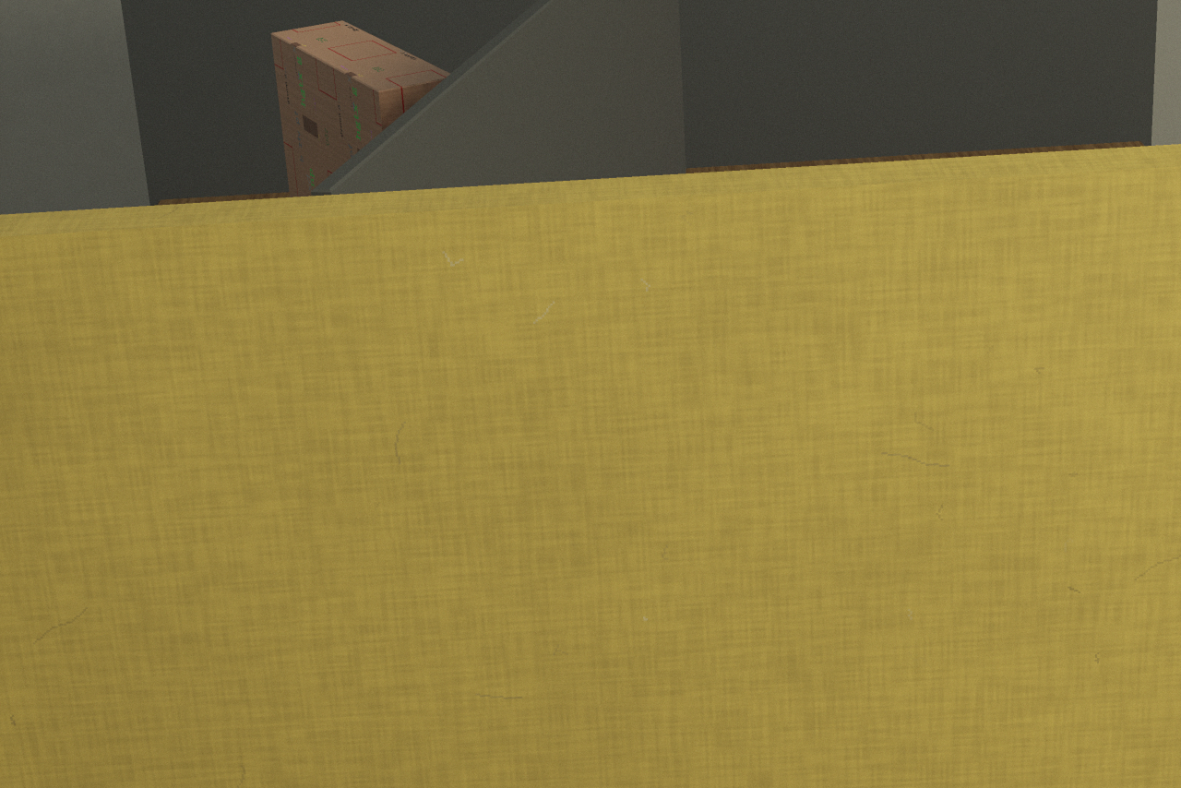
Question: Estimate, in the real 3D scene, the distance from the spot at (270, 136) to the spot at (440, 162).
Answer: 1.427 meters

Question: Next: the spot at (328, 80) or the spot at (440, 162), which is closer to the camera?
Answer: the spot at (440, 162)

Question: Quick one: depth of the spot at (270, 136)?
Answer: 2.318 meters

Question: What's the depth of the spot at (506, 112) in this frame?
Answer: 1.013 meters

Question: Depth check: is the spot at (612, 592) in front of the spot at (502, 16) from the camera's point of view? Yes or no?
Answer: yes

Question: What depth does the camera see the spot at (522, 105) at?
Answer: 1.035 meters

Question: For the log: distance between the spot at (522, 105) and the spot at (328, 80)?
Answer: 0.534 meters

